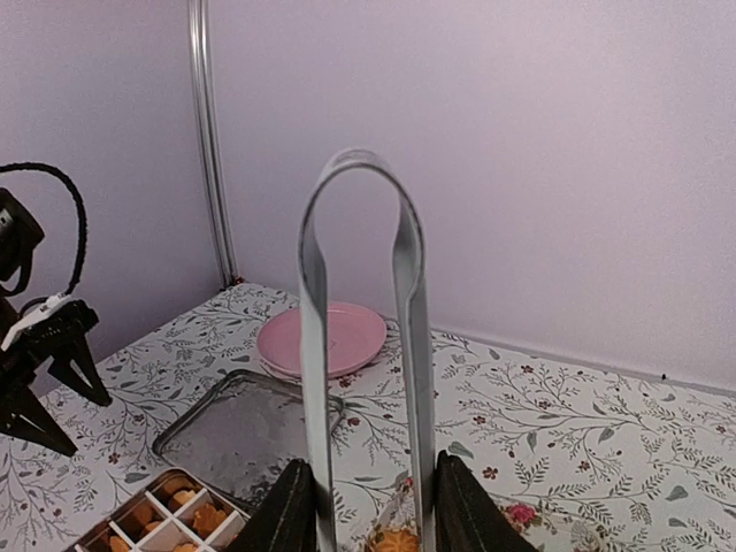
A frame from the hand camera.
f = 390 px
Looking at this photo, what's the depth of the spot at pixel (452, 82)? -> 484 mm
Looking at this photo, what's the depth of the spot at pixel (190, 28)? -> 641 mm
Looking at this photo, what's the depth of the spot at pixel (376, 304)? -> 690 mm
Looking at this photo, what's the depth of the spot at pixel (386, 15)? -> 488 mm
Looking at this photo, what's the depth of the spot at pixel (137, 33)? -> 549 mm
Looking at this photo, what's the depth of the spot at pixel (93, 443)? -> 389 mm
